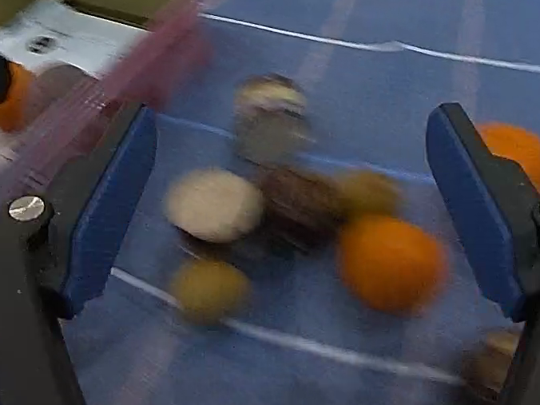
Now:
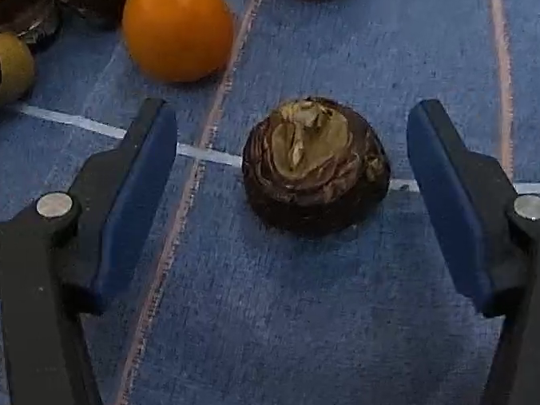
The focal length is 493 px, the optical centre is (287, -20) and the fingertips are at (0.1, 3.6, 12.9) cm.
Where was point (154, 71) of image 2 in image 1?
[371, 304]
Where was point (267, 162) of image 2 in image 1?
[476, 379]
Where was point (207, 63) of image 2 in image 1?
[422, 300]
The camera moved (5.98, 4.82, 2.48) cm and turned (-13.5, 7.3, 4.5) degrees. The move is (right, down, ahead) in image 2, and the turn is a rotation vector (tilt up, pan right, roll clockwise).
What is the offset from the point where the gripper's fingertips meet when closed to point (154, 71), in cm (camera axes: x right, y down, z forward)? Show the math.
Same point in image 1: (371, 304)
Lens distortion: too large to triangulate
Depth by eye ≈ 14.7 cm
Right of the camera ≈ -4.1 cm
Down from the camera ≈ 2.8 cm
From the fingertips = (right, down, depth) - fingertips = (-4.1, 2.8, 14.7) - (0.1, 3.6, 12.9) = (-4.2, -0.8, 1.8) cm
Between the fingers? no
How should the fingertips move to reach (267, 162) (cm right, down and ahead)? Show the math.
Same point in image 1: (476, 379)
Lens distortion: too large to triangulate
Depth by eye ≈ 11.4 cm
Right of the camera ≈ -0.5 cm
Down from the camera ≈ 4.4 cm
From the fingertips = (right, down, depth) - fingertips = (-0.5, 4.4, 11.4) - (0.1, 3.6, 12.9) = (-0.6, 0.8, -1.5) cm
Between the fingers? yes
